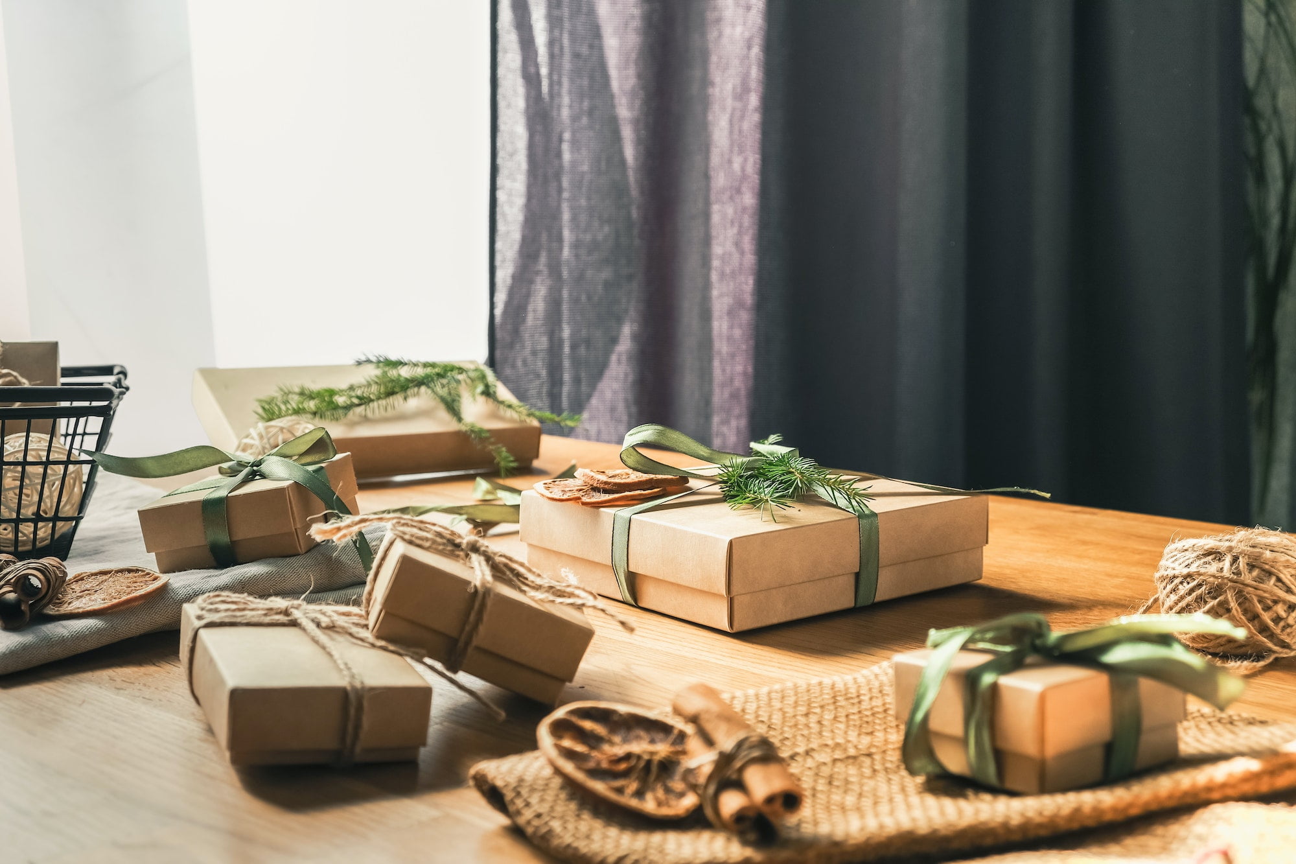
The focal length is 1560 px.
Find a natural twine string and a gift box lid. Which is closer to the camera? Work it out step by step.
Natural twine string: at (479, 566), depth ≈ 66.4 cm
Gift box lid: at (758, 537), depth ≈ 75.7 cm
Depths: 66.4 < 75.7
Closer to the camera: natural twine string
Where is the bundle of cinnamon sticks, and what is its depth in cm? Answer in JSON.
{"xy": [749, 774], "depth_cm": 55.2}
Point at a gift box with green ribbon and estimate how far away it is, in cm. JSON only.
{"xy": [754, 541], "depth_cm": 75.5}
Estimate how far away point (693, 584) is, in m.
0.771
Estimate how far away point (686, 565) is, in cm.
77.3
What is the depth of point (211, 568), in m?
0.811
